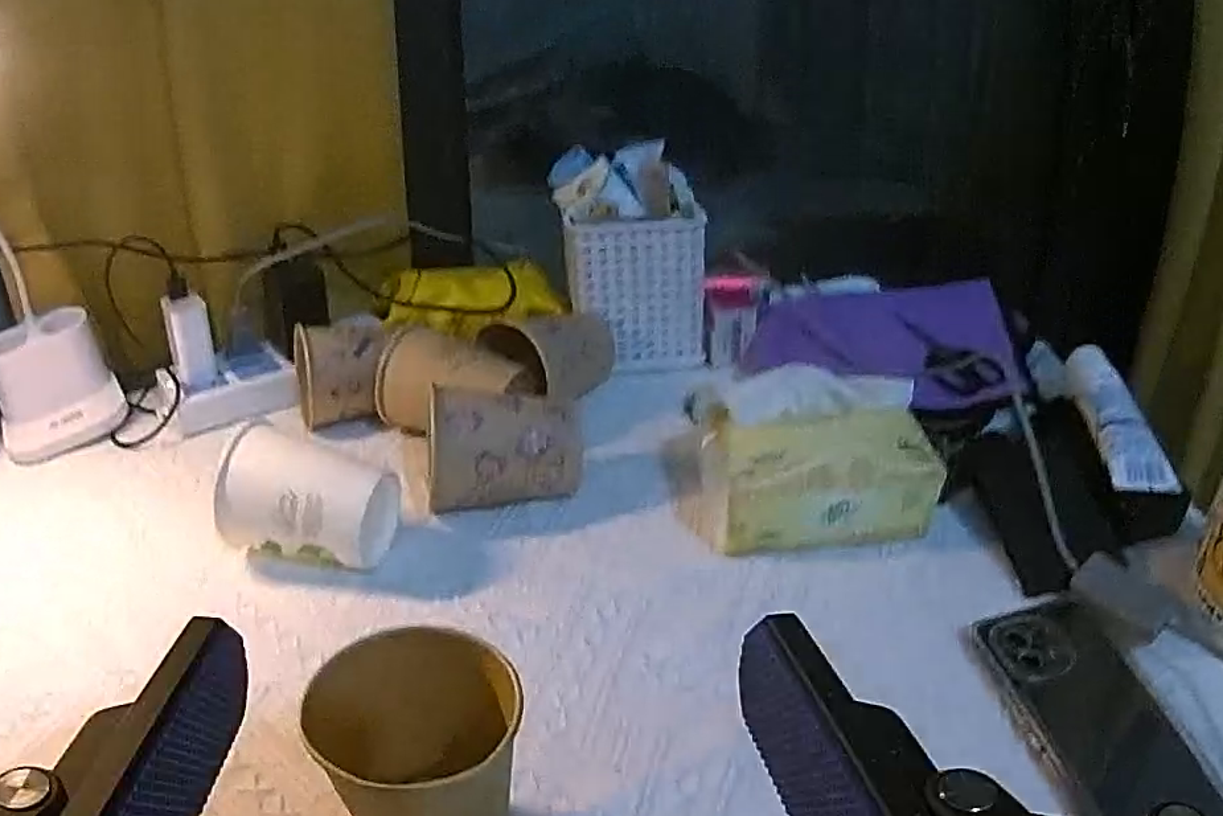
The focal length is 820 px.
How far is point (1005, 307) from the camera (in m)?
0.531
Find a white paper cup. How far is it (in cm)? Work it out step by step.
Position in the image: (307, 516)
Opposite edges: (217, 476), (396, 528)
Size in the image = √((396 − 217)² + (528 − 476)²) = 186 px
Physical size ≈ 9.6 cm
Distance from the camera = focal length × physical size ÷ size in the image = 820 × 9.6 ÷ 186 = 42.3 cm
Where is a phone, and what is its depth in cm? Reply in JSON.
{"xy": [1084, 732], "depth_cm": 25.4}
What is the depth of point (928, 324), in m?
0.540
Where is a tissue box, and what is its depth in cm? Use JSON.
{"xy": [809, 480], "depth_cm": 38.3}
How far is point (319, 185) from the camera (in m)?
0.578
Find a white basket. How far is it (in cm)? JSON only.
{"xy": [632, 283], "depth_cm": 56.7}
